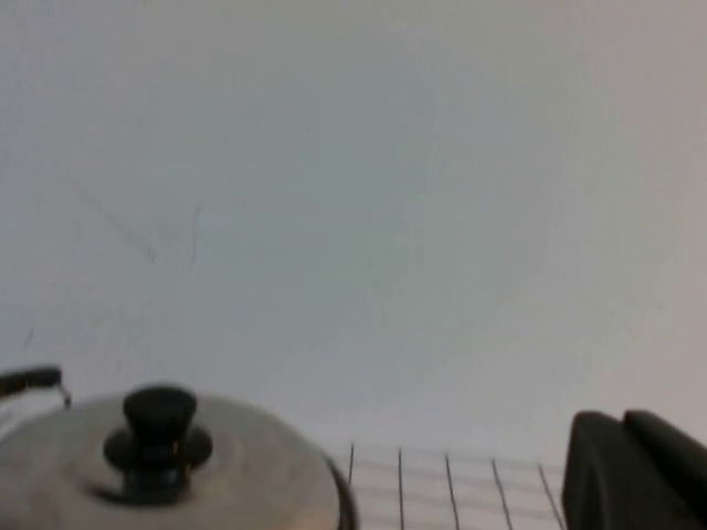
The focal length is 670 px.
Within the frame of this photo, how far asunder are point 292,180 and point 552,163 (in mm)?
220

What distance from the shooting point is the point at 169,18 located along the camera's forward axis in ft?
1.766

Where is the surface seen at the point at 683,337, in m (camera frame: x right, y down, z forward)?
(0.297, 0.052, 0.605)

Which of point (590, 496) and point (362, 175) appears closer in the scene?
point (590, 496)

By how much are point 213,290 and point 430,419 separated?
239 mm

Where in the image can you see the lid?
(243,474)

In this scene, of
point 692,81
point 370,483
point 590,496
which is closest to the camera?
point 590,496

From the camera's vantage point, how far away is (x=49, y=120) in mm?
568

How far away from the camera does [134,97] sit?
0.561 meters

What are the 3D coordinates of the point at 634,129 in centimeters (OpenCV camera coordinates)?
(23.0, -12.2, 54.9)

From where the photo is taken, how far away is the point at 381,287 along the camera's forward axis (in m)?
0.604

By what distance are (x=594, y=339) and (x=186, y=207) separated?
384 millimetres

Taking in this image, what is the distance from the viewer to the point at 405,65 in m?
0.543

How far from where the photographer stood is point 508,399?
2.084 feet

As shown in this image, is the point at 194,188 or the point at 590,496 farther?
the point at 194,188

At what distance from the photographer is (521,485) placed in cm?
61.7

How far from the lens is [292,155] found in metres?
0.570

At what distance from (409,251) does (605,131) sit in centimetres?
18.8
